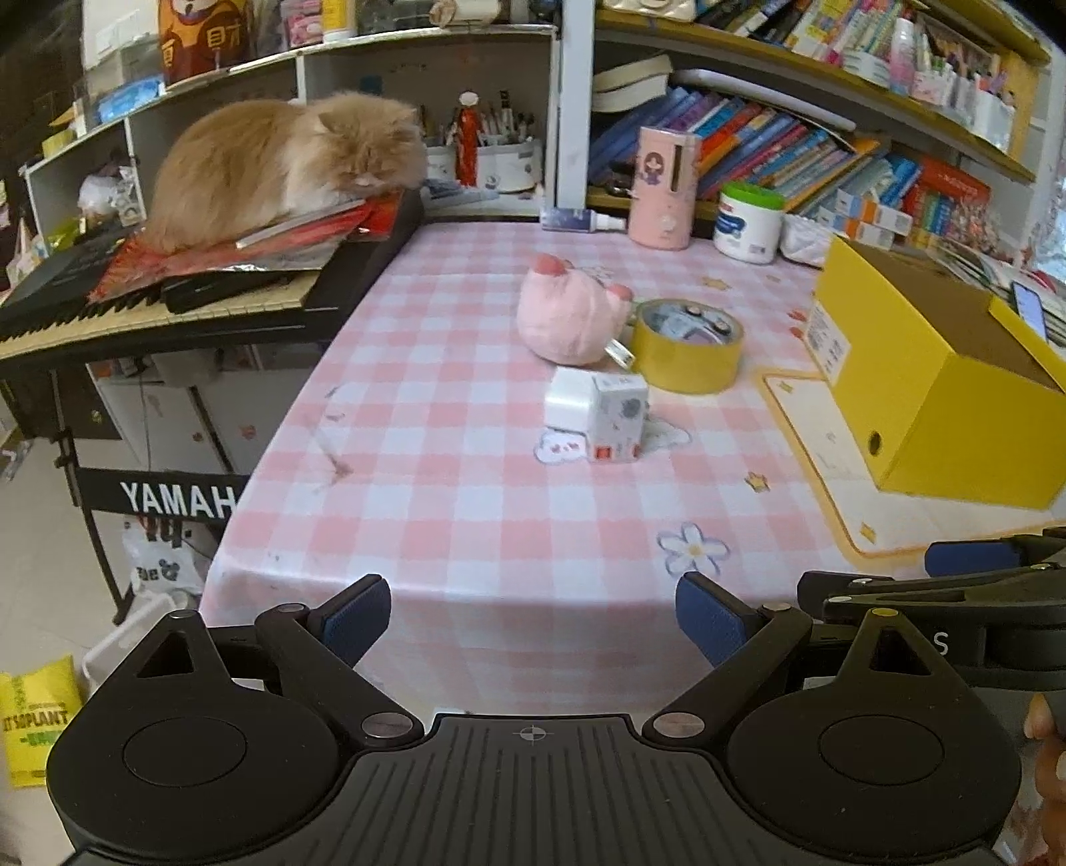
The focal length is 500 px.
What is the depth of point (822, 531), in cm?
27.7
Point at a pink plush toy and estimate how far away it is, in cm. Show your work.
Location: (567, 317)
Opposite edges: (520, 295), (617, 337)
Size in the image = √((617 − 520)² + (337 − 295)²) = 106 px
Physical size ≈ 7.9 cm
Depth = focal length × physical size ÷ size in the image = 500 × 7.9 ÷ 106 = 37.3 cm
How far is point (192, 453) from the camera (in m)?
1.09
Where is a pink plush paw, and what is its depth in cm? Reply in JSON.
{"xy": [549, 266], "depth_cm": 33.8}
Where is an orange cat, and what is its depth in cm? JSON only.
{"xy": [257, 164], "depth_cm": 47.7}
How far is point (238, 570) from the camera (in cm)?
24.6
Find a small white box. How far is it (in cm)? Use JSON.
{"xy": [619, 401], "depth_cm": 28.4}
